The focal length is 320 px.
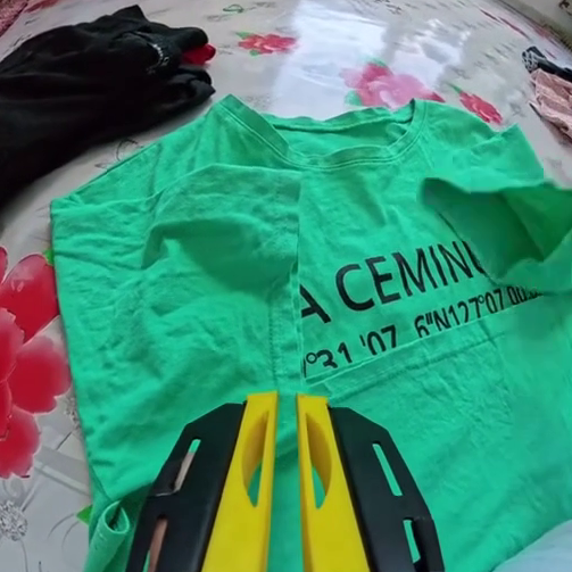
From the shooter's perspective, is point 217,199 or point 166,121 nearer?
point 217,199

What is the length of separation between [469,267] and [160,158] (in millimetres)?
369

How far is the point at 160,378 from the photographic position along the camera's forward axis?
0.232 meters

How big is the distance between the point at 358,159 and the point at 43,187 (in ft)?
1.241

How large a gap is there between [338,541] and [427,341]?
27.5cm

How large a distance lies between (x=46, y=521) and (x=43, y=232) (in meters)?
0.299

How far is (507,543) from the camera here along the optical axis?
0.692 feet

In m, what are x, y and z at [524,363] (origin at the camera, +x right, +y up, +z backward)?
(0.286, -0.070, -0.314)

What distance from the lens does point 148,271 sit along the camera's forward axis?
274 millimetres

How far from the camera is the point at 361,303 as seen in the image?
308 mm

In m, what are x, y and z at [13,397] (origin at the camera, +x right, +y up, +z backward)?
(-0.268, -0.083, -0.233)

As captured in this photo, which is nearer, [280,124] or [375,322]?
[375,322]

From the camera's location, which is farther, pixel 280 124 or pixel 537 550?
pixel 280 124

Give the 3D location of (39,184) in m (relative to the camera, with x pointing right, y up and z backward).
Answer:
(-0.300, 0.152, -0.338)

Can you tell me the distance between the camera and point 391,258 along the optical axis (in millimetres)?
332

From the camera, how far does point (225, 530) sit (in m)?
0.058

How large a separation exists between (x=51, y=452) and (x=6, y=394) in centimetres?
7.9

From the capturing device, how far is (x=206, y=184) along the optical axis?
28.1cm

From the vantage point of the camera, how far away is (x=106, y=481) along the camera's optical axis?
0.182 m

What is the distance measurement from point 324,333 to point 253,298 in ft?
0.238

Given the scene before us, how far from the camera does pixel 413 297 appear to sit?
1.052ft
